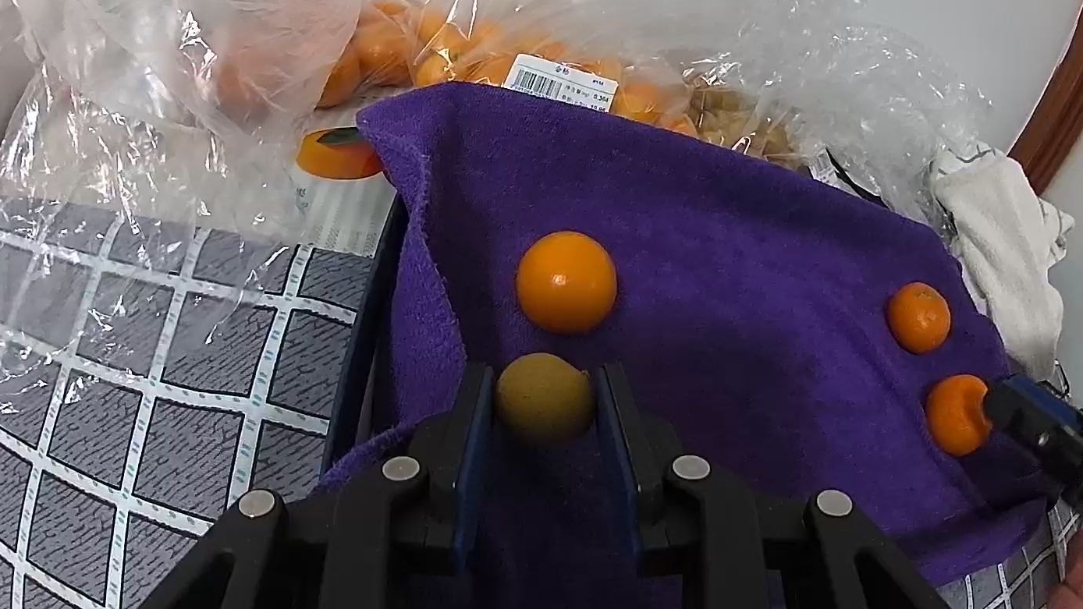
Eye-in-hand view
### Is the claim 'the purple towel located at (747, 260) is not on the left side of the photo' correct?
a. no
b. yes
b

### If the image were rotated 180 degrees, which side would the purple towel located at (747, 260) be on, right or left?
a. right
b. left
b

